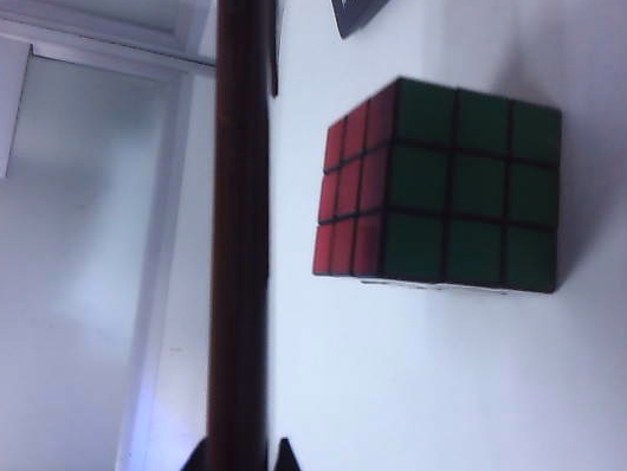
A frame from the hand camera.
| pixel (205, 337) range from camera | 704 millimeters. |
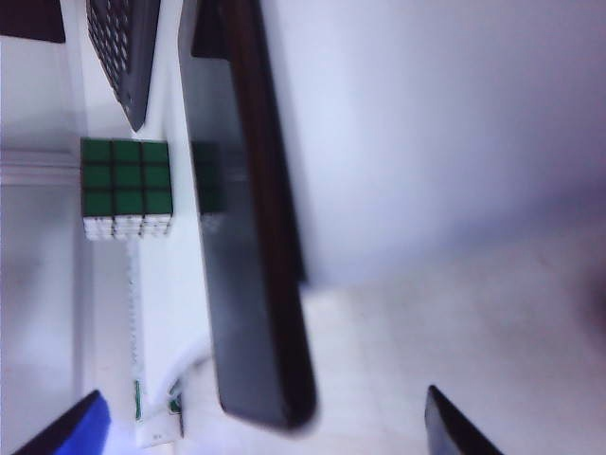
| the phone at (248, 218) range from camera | 109 millimeters. |
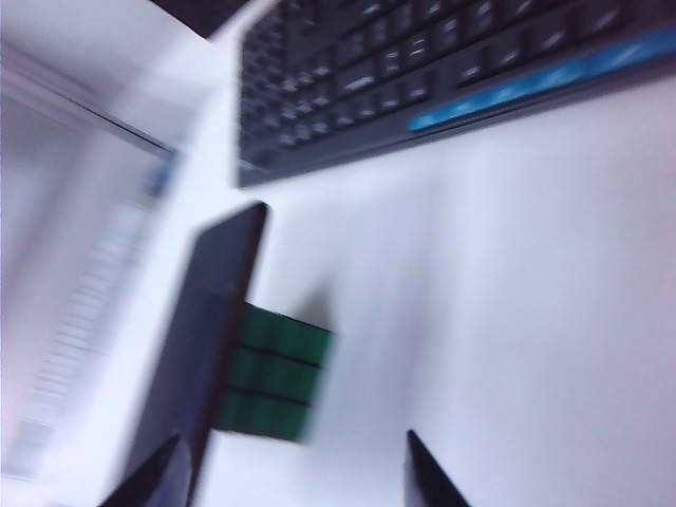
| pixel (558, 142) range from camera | 198 millimeters. |
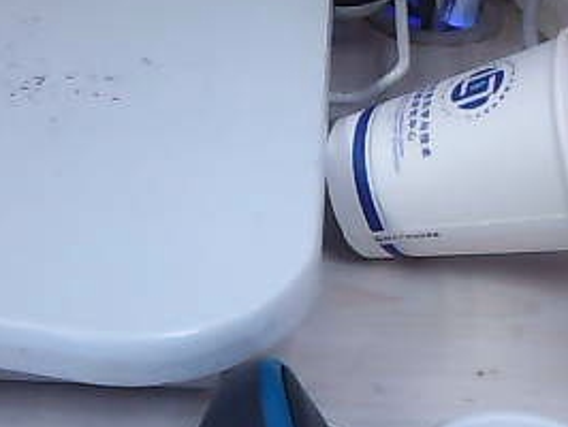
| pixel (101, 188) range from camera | 300 millimeters. |
